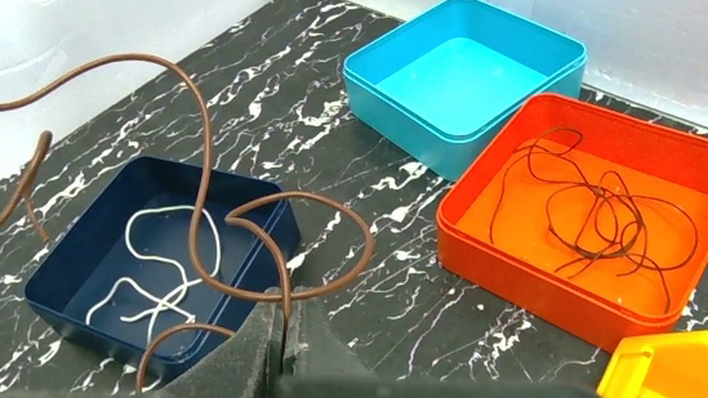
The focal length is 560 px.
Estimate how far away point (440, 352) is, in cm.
43.4
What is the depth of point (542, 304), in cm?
42.1
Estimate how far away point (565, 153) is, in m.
0.53
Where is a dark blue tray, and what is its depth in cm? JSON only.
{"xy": [155, 183], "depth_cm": 58.8}
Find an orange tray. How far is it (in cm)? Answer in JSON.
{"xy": [604, 304], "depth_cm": 37.6}
